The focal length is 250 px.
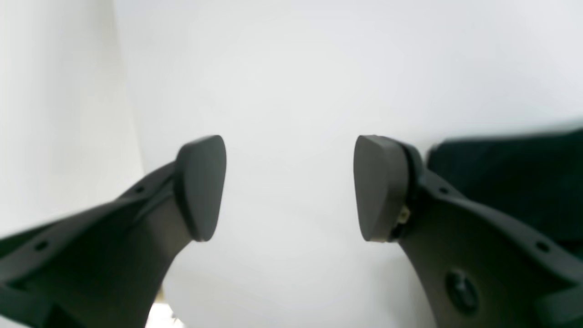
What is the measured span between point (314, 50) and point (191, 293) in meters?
0.307

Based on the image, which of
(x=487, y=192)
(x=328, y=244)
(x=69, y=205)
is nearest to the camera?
(x=487, y=192)

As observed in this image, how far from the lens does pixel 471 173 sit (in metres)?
0.171

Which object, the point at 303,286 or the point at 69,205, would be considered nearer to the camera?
the point at 303,286

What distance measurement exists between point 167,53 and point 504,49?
0.306 metres

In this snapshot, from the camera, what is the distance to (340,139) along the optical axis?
214 mm

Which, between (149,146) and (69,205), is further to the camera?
(69,205)

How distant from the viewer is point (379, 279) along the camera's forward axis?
0.216 meters

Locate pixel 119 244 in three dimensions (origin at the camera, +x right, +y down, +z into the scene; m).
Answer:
(-0.044, 0.019, 0.061)

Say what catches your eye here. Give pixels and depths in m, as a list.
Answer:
- t-shirt [510,177]: 0.171 m

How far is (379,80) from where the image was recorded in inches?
7.75

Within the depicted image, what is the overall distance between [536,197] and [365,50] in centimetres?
16.1

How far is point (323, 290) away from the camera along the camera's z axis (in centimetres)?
23.6

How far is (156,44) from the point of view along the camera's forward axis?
10.79 inches

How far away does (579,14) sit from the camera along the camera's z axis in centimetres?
15.0

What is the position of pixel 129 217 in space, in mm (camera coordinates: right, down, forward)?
(-44, 14, 65)

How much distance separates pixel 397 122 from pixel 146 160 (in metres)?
0.281

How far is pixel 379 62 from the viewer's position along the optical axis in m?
0.195
